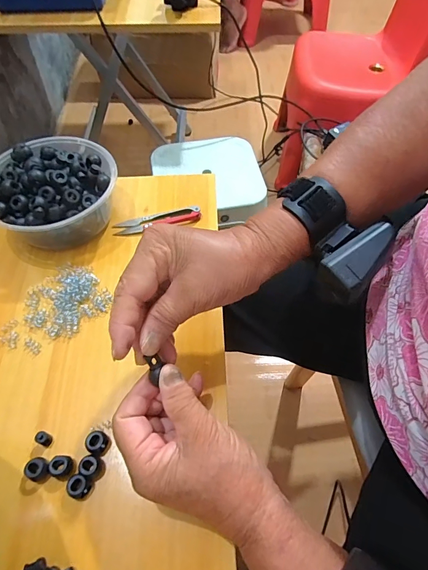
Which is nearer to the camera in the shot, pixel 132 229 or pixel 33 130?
pixel 132 229

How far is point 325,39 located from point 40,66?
1020mm

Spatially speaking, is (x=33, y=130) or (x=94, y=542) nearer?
(x=94, y=542)

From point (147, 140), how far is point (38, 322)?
3.782 ft

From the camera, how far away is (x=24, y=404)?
31.5 cm

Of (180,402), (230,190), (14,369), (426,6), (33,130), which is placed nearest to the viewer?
(180,402)

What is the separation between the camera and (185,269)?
24.2 cm

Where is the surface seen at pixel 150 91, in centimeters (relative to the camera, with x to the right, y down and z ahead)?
(-20.4, -62.1, 122.5)

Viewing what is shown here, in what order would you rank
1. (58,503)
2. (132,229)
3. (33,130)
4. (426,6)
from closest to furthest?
(58,503) < (132,229) < (426,6) < (33,130)

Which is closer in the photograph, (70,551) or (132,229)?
(70,551)

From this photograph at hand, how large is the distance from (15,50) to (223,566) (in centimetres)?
155.5

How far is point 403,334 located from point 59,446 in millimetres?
289

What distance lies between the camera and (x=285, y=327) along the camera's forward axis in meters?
0.47

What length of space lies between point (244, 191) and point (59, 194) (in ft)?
1.72

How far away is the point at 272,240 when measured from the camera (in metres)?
0.26

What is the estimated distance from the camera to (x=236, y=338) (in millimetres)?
472

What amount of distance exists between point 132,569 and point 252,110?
1440 mm

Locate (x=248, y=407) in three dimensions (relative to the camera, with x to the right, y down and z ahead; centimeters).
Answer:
(7.7, 27.7, 77.9)

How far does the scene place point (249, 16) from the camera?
1.72 m

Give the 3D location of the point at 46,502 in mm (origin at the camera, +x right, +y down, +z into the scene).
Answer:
(-130, 170, 268)

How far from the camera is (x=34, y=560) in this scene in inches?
9.59

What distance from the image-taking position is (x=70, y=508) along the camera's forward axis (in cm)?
26.7

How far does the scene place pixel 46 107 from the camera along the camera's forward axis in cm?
144.5
